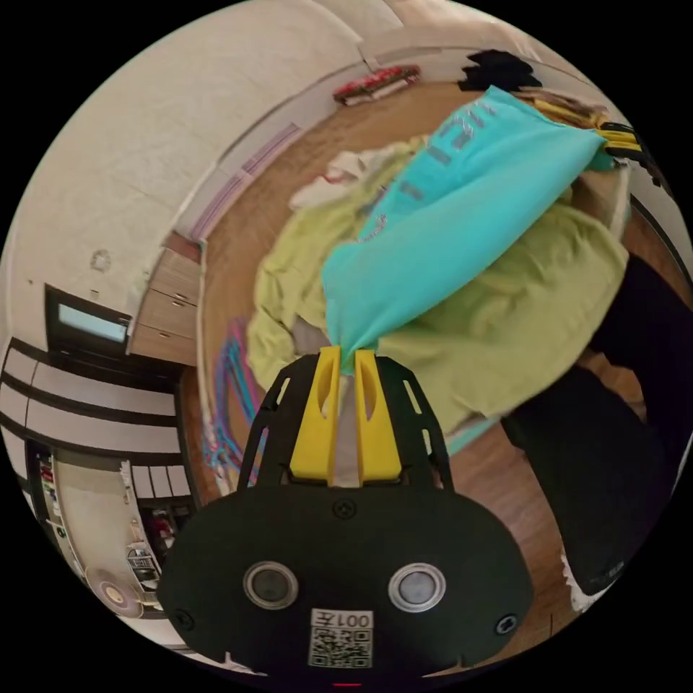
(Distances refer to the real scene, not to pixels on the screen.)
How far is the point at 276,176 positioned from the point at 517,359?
166.2cm

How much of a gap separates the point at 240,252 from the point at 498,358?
1.164 meters

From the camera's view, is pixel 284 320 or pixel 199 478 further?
pixel 199 478

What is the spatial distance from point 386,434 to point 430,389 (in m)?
0.207

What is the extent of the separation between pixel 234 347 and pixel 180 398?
3.208 meters

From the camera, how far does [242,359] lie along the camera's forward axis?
0.597m

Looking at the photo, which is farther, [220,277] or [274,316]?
[220,277]

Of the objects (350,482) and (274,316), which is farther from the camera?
(274,316)

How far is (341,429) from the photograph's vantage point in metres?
0.376

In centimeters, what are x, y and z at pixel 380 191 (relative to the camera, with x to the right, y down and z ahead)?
(8.5, -43.7, 44.9)

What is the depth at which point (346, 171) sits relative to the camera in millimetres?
518

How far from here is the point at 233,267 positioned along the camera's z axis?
2.963 ft

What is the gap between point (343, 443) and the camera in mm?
374

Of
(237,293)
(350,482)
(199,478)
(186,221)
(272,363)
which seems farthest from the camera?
(199,478)

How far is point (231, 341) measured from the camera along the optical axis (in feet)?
2.132

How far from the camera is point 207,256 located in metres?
1.339

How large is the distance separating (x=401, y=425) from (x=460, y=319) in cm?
22.3

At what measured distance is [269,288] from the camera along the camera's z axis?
56.3 cm

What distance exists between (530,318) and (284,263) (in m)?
0.610

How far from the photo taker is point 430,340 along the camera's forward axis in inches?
10.07

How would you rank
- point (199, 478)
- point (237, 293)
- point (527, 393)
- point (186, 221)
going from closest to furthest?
point (527, 393), point (237, 293), point (186, 221), point (199, 478)

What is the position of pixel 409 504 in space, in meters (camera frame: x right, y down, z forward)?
(0.017, 0.043, 0.046)

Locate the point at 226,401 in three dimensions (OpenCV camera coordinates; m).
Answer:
(-0.440, 0.178, 0.631)
